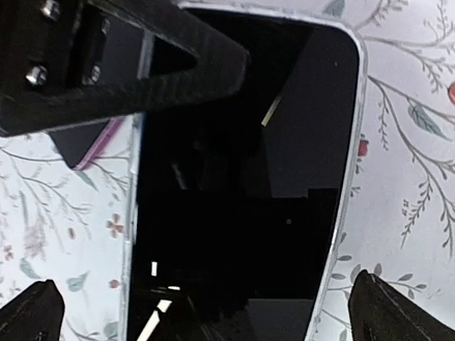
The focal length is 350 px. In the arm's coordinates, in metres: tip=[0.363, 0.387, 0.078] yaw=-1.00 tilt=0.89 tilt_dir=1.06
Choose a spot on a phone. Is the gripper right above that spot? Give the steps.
Phone: pixel (243, 191)
Where the gripper would land: (240, 290)
Gap right in the picture ≈ 0.006 m
Gap up in the picture ≈ 0.035 m
Picture right, in the arm's axes = (cos(yaw), sin(yaw)) = (cos(-1.00), sin(-1.00)) = (0.540, -0.841)
Picture up, in the arm's axes = (-sin(yaw), cos(yaw)) = (0.841, 0.540)
Move = gap right × picture right + gap up × picture up = 0.006 × (0.540, -0.841) + 0.035 × (0.841, 0.540) = (0.033, 0.014) m
Goal = tip + move = (0.363, 0.387) + (0.033, 0.014) = (0.396, 0.401) m
Length of the move = √(0.033² + 0.014²) = 0.036 m
Lined up (within 0.02 m)? 0.036 ≥ 0.02, so no
